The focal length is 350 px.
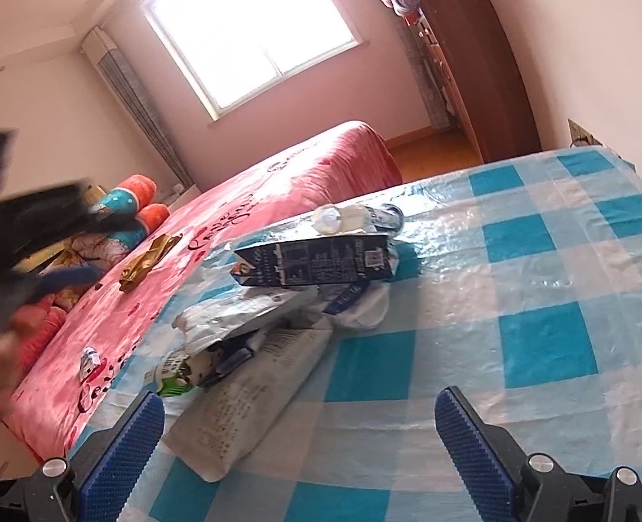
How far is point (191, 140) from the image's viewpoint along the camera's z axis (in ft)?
9.611

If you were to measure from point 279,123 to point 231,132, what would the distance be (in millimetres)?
450

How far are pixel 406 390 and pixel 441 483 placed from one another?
0.064 meters

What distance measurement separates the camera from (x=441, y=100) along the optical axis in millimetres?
2194

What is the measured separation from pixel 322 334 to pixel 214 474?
0.116 meters

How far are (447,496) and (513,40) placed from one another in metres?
1.519

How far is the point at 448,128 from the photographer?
7.556 feet

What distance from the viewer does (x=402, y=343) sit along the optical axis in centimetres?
22.3

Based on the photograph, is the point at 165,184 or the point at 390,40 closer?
the point at 390,40

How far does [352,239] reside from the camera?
25.7cm

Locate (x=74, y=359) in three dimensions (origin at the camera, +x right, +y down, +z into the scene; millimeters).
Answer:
(-843, 318, 937)

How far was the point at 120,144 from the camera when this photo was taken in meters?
2.742

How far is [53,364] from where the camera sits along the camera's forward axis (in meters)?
1.061

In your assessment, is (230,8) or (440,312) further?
(230,8)

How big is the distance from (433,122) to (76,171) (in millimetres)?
2841

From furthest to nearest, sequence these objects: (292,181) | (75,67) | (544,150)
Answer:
(75,67) → (544,150) → (292,181)

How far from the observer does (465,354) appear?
19.0cm

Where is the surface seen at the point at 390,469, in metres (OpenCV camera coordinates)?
(0.037, 0.106, 0.152)

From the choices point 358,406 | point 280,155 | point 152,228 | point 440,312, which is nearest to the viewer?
point 358,406

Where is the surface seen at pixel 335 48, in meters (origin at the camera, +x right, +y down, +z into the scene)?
(0.129, -1.620, 2.282)

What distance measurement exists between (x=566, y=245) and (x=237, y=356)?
25.8 cm

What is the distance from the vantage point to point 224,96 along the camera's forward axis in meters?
2.764

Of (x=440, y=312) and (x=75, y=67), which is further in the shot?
(x=75, y=67)
